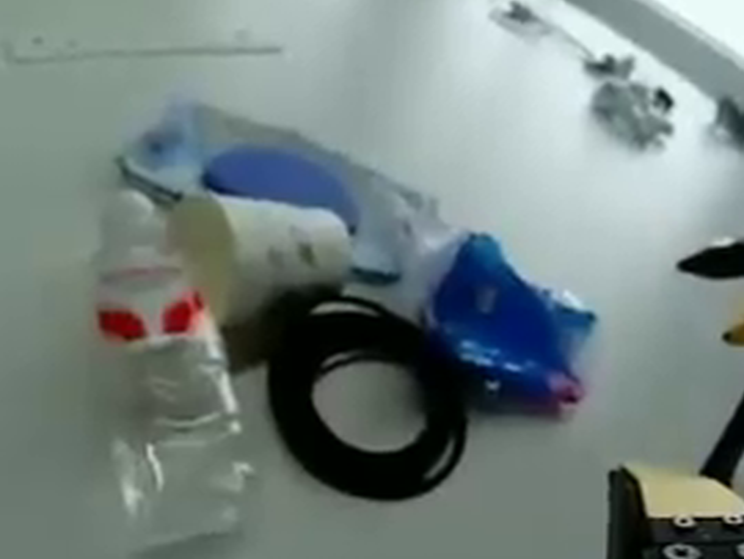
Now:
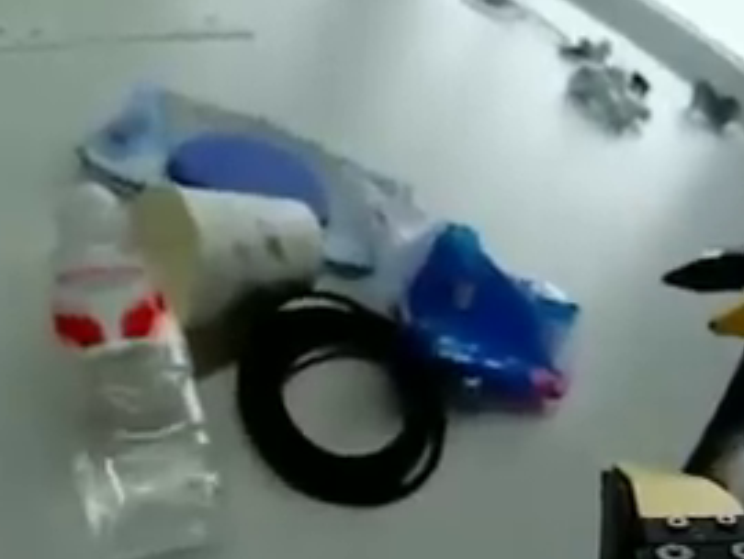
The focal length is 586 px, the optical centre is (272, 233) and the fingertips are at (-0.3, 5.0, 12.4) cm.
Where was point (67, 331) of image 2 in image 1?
[110, 327]
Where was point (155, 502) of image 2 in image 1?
[191, 487]
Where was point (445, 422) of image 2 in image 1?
[466, 421]
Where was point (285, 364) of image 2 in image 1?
[315, 365]
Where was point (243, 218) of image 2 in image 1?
[277, 226]
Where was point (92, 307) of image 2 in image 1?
[134, 304]
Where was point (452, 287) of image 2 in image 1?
[475, 292]
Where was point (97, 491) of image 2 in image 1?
[135, 477]
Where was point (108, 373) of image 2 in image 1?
[150, 366]
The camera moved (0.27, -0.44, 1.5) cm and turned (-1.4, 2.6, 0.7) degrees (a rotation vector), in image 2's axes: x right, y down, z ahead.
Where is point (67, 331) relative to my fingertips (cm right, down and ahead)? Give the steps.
Match in image 1: (110, 327)
Lens distortion: too large to triangulate
Depth ~ 21.0 cm
Right of the camera ~ -7.8 cm
Down from the camera ~ 3.7 cm
Offset = (right, down, depth) - fingertips = (-7.8, 3.7, 21.0) - (-0.3, 5.0, 12.4) = (-7.5, -1.3, 8.6) cm
Would the fingertips close on that exact spot? no
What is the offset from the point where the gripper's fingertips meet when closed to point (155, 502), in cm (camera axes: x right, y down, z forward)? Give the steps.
Match in image 1: (191, 487)
Lens distortion: too large to triangulate
Depth ~ 18.5 cm
Right of the camera ~ -4.0 cm
Down from the camera ~ 9.3 cm
Offset = (right, down, depth) - fingertips = (-4.0, 9.3, 18.5) - (-0.3, 5.0, 12.4) = (-3.7, 4.3, 6.1) cm
Would the fingertips close on that exact spot? no
